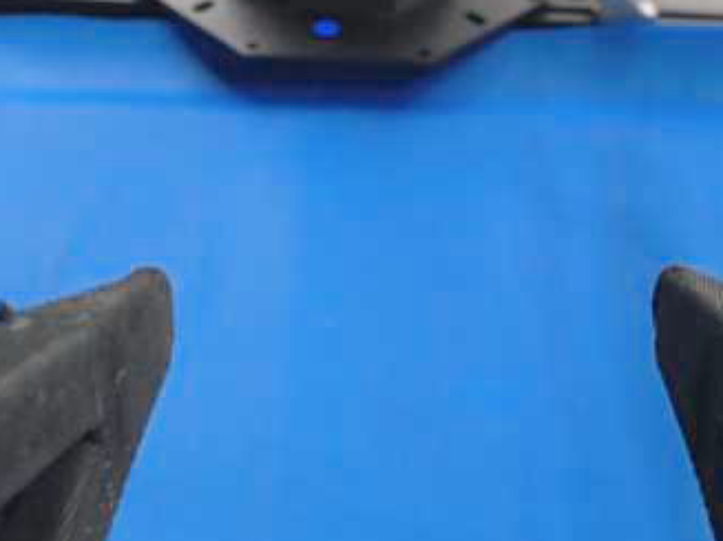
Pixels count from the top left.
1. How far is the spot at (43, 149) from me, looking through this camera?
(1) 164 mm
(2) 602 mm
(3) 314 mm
2
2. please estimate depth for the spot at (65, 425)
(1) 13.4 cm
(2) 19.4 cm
1
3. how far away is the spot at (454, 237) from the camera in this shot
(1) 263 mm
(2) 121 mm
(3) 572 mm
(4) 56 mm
3
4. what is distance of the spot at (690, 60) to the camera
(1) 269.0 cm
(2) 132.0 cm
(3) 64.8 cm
3
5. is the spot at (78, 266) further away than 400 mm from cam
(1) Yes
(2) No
1
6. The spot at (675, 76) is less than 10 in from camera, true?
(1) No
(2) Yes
1
